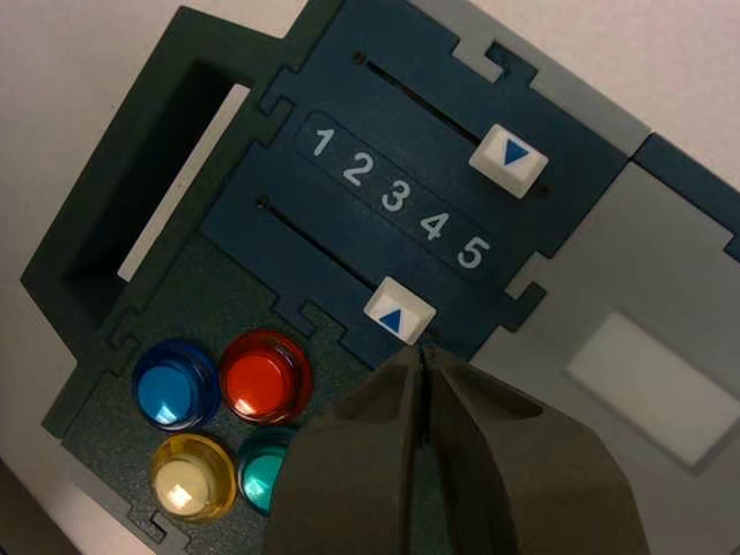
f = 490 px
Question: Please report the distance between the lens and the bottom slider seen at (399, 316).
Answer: 14.3 cm.

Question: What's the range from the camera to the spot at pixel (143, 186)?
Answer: 18.3 cm.

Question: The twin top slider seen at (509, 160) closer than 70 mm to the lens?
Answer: No.

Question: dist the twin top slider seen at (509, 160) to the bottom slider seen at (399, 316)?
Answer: 5.3 cm.

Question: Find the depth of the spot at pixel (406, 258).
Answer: 15.5 cm.

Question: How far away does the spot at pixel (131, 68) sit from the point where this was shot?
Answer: 26.3 cm.

